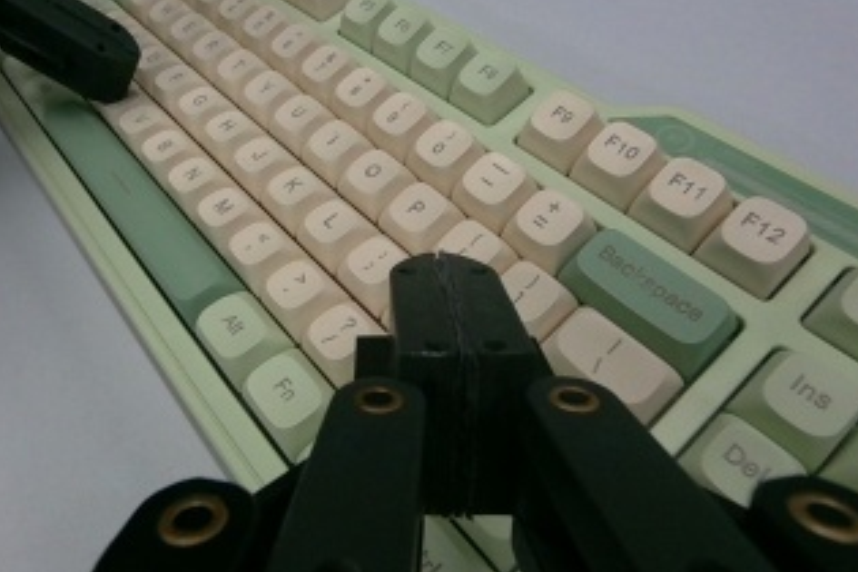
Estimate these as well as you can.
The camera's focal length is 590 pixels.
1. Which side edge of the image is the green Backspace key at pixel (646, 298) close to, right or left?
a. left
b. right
b.
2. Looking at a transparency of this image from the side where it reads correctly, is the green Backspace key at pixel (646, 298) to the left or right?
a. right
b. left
a.
